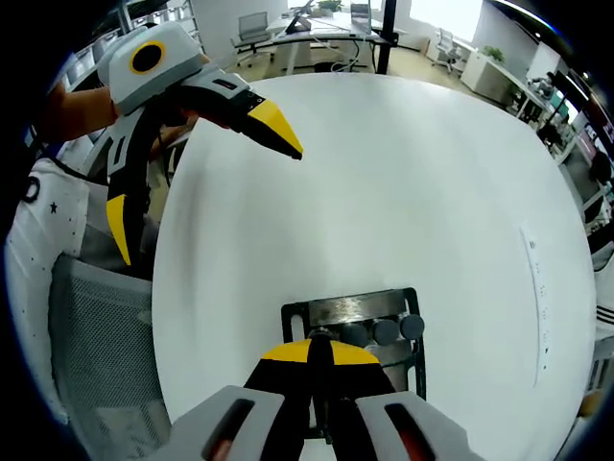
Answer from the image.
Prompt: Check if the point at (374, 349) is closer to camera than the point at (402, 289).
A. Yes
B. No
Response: A

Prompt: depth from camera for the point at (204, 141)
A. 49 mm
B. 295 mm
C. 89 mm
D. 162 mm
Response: B

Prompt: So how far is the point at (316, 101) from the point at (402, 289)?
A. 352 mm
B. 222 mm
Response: A

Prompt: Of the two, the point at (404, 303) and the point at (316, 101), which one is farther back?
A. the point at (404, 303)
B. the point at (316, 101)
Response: B

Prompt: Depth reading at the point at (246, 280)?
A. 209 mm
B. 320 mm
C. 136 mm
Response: A

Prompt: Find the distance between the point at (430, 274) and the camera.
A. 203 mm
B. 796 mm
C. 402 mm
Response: A

